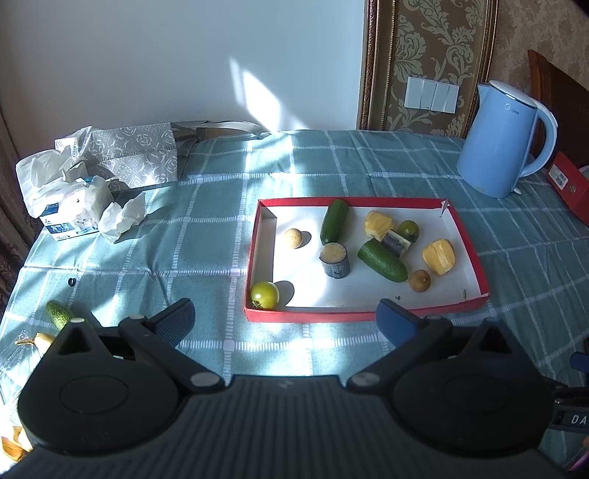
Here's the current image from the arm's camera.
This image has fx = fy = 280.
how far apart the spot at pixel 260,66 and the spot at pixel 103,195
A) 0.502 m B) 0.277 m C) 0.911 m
A
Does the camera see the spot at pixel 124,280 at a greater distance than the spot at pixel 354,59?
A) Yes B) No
B
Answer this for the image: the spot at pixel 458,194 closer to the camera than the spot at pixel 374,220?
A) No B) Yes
A
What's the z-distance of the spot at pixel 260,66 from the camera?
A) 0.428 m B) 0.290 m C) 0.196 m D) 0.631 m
D
